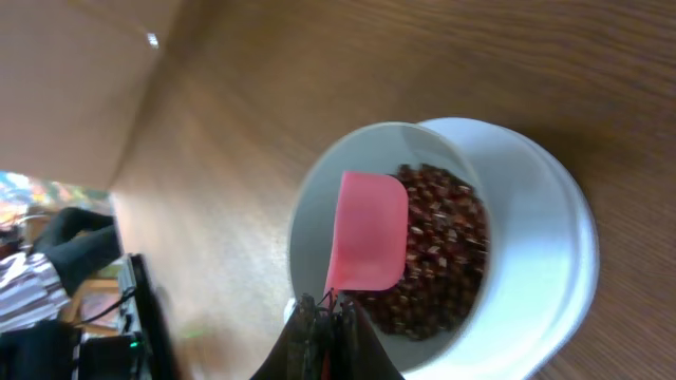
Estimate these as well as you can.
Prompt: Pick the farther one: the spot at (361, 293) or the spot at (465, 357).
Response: spot at (361, 293)

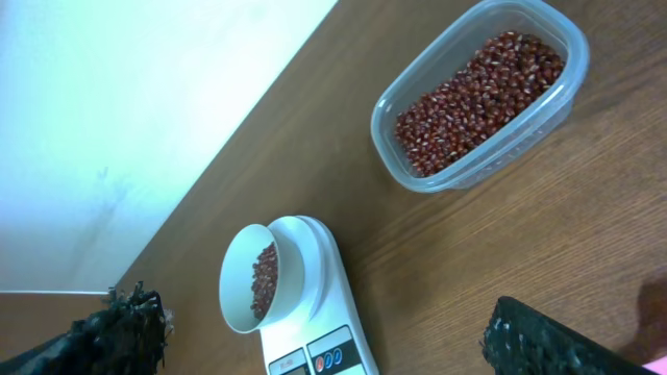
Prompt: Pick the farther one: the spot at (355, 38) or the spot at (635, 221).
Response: spot at (355, 38)

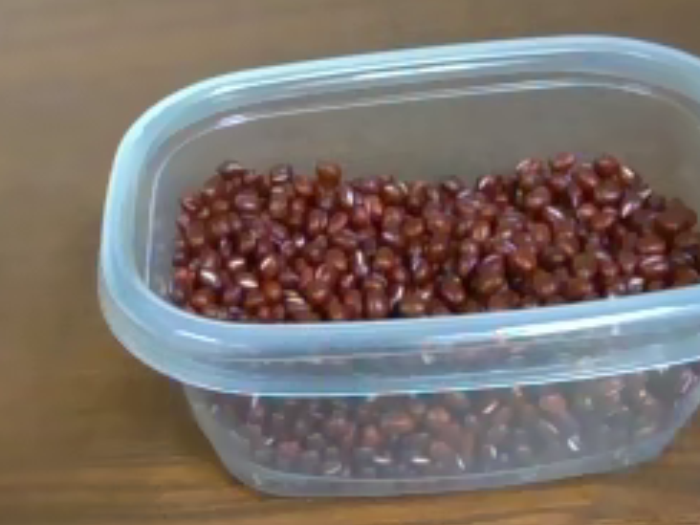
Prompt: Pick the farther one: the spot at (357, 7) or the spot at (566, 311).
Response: spot at (357, 7)

